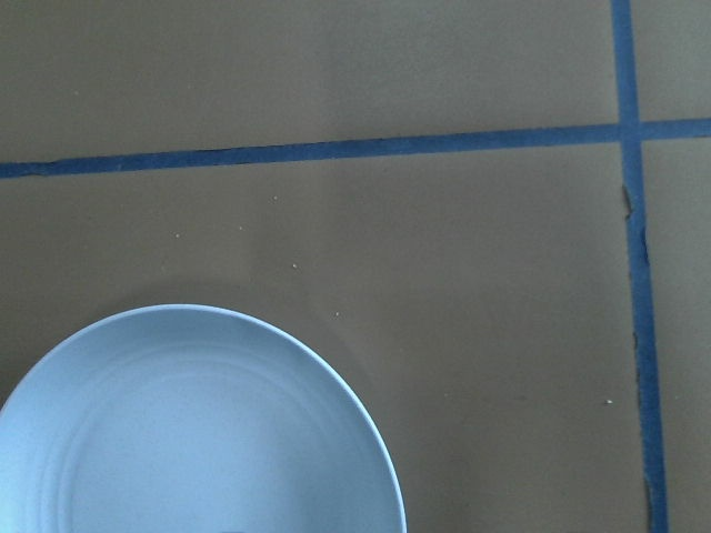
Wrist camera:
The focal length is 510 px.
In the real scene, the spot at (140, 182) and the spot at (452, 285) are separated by one hundred ninety-three millimetres, point to point.
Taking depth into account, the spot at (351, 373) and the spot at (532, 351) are ninety-eight millimetres apart.
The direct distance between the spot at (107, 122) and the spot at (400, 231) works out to one hundred ninety millimetres.
